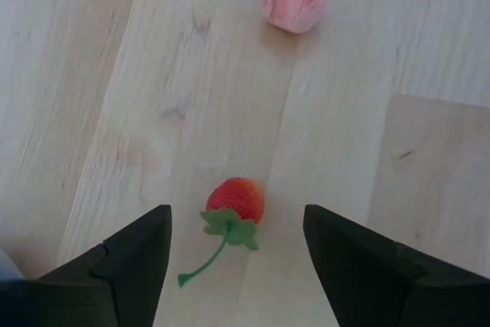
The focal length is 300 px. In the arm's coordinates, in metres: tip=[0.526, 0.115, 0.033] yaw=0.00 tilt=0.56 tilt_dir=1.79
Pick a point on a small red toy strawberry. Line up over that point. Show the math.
Small red toy strawberry: at (232, 215)
Going straight down, the gripper lands at: (243, 221)
Error right in the picture: about -0.004 m
Error up in the picture: about 0.002 m
Picture right, in the arm's axes = (cos(yaw), sin(yaw)) = (cos(0.00), sin(0.00)) = (1.000, 0.000)
Picture up, in the arm's axes = (-sin(yaw), cos(yaw)) = (0.000, 1.000)
Move = error right * picture right + error up * picture up = -0.004 * (1.000, 0.000) + 0.002 * (0.000, 1.000) = (-0.004, 0.002) m
Target = tip + move = (0.526, 0.115) + (-0.004, 0.002) = (0.522, 0.117) m
Distance to move = sqrt((-0.004)^2 + 0.002^2) = 0.004 m
Already lined up (within 0.02 m)? 0.004 < 0.02, so yes
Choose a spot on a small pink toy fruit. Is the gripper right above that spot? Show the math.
Small pink toy fruit: at (294, 21)
Going straight down, the gripper lands at: (243, 221)
Error right in the picture: about 0.026 m
Error up in the picture: about 0.089 m
Picture right, in the arm's axes = (cos(yaw), sin(yaw)) = (cos(0.00), sin(0.00)) = (1.000, 0.000)
Picture up, in the arm's axes = (-sin(yaw), cos(yaw)) = (0.000, 1.000)
Move = error right * picture right + error up * picture up = 0.026 * (1.000, 0.000) + 0.089 * (0.000, 1.000) = (0.026, 0.089) m
Target = tip + move = (0.526, 0.115) + (0.026, 0.089) = (0.552, 0.204) m
Distance to move = sqrt(0.026^2 + 0.089^2) = 0.093 m
Lined up (within 0.02 m)? 0.093 >= 0.02, so no
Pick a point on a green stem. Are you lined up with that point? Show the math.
Green stem: at (185, 277)
Going straight down, the gripper lands at: (243, 221)
Error right in the picture: about -0.027 m
Error up in the picture: about -0.026 m
Picture right, in the arm's axes = (cos(yaw), sin(yaw)) = (cos(0.00), sin(0.00)) = (1.000, 0.000)
Picture up, in the arm's axes = (-sin(yaw), cos(yaw)) = (0.000, 1.000)
Move = error right * picture right + error up * picture up = -0.027 * (1.000, 0.000) + (-0.026) * (0.000, 1.000) = (-0.027, -0.026) m
Target = tip + move = (0.526, 0.115) + (-0.027, -0.026) = (0.499, 0.089) m
Distance to move = sqrt((-0.027)^2 + (-0.026)^2) = 0.037 m
Lined up (within 0.02 m)? 0.037 >= 0.02, so no
